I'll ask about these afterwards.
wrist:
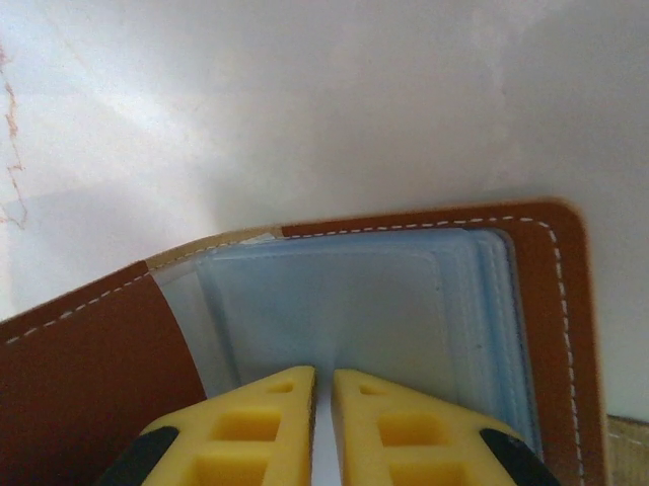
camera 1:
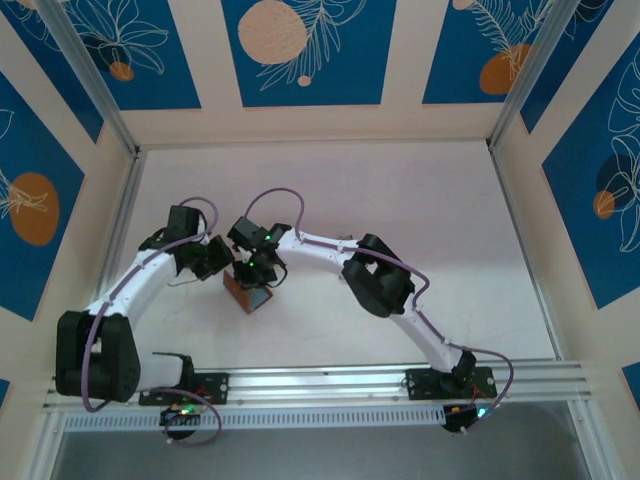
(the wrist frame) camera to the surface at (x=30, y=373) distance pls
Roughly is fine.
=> Roughly 64 mm
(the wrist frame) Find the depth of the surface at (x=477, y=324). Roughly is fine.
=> Roughly 64 mm
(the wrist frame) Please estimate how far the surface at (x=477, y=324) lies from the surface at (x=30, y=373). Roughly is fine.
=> Roughly 73 mm
